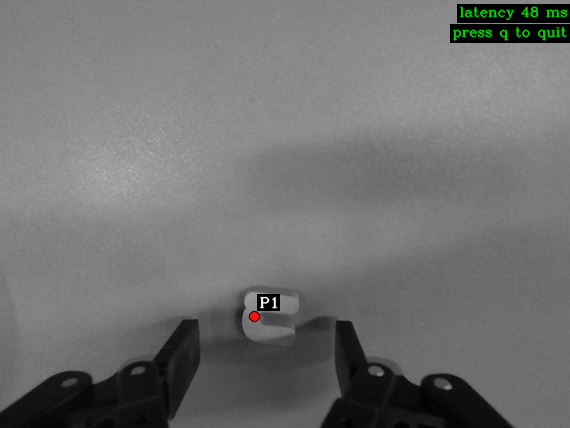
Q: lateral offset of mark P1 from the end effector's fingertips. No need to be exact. 4 millimetres left
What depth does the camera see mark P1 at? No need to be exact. 152 millimetres
